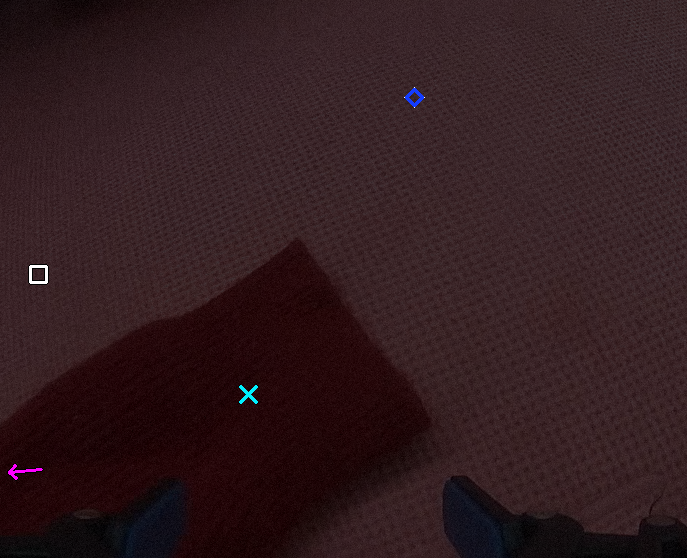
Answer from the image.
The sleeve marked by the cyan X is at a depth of 17.5 centimetres.
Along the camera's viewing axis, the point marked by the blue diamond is 24.5 centimetres out.
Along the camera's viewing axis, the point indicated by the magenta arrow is 16.8 centimetres out.
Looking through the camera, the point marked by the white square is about 23.5 centimetres away.
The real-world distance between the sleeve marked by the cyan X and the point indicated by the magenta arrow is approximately 10.1 centimetres.
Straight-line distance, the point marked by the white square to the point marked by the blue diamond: 19.9 centimetres.
